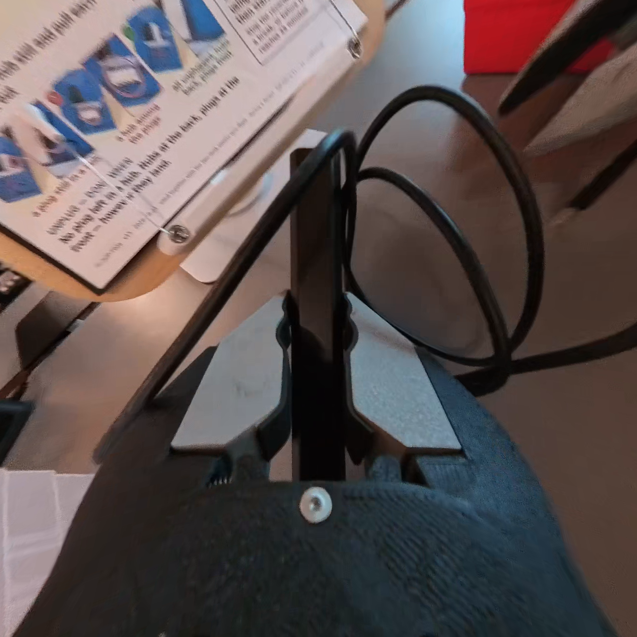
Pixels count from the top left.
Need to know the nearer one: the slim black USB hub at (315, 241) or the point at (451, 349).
The slim black USB hub at (315, 241).
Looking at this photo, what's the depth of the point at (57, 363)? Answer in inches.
12 in.
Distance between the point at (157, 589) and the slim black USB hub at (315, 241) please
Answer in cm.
11 cm.
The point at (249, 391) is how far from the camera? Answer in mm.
77 mm.
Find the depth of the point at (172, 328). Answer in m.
0.27 m.
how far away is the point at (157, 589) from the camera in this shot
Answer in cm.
4 cm.
